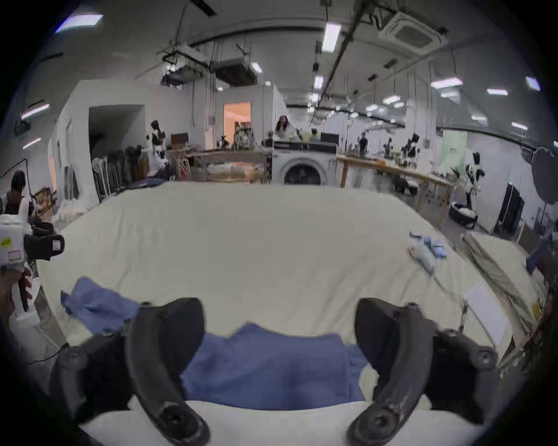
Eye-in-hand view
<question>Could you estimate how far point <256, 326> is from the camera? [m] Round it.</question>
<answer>0.25</answer>
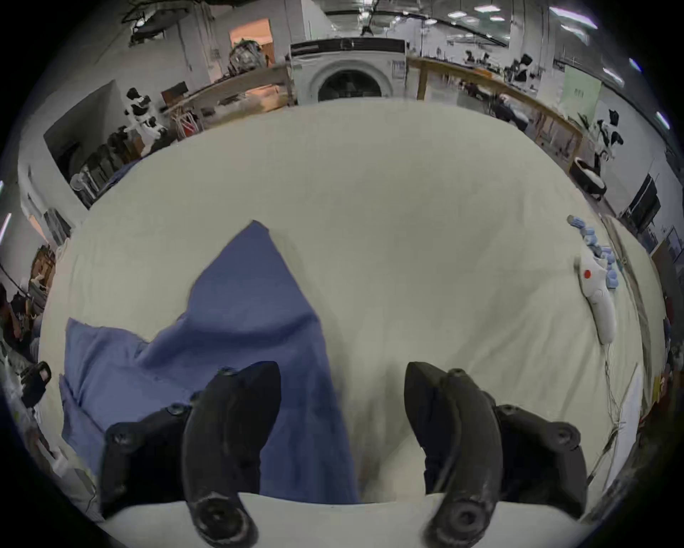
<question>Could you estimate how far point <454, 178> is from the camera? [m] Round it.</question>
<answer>0.22</answer>
